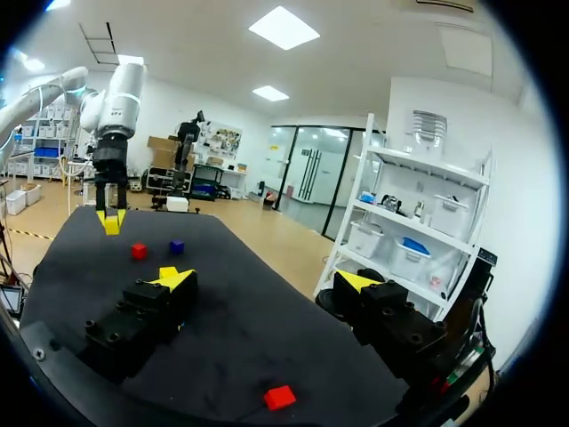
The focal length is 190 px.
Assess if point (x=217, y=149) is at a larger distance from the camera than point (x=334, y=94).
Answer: yep
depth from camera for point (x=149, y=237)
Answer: 0.51 m
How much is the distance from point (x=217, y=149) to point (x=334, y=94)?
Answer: 2.95 m
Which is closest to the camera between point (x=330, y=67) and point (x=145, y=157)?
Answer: point (x=330, y=67)
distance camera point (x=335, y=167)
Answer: 3.40 m
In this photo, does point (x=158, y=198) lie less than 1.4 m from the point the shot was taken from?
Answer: nope
